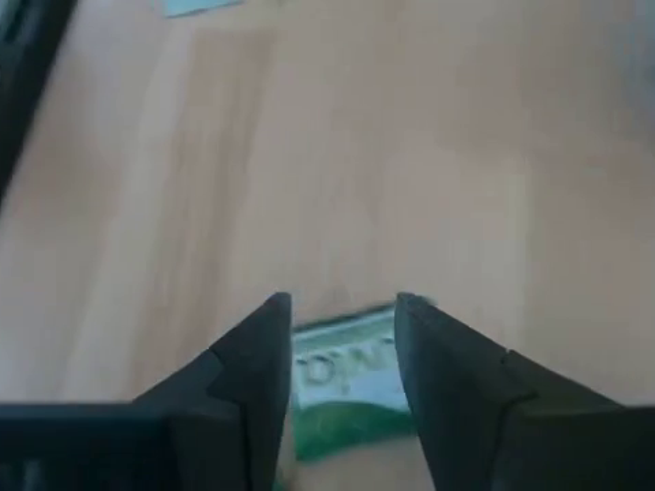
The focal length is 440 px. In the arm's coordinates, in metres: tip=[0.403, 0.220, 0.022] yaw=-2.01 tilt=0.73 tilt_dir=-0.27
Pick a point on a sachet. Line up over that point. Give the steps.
Sachet: at (347, 371)
Spot straight below the gripper: (353, 335)
Offset right in the picture ≈ -0.003 m
Offset up in the picture ≈ -0.011 m
Picture right, in the arm's axes = (cos(yaw), sin(yaw)) = (cos(-2.01), sin(-2.01)) = (-0.425, -0.905)
Picture up, in the arm's axes = (-sin(yaw), cos(yaw)) = (0.905, -0.425)
Move = offset right × picture right + offset up × picture up = -0.003 × (-0.425, -0.905) + (-0.011) × (0.905, -0.425) = (-0.009, 0.007) m
Target = tip + move = (0.403, 0.220) + (-0.009, 0.007) = (0.394, 0.227) m
Distance to move = √((-0.009)² + 0.007²) = 0.011 m
Lined up already (within 0.02 m)? 0.011 < 0.02, so yes
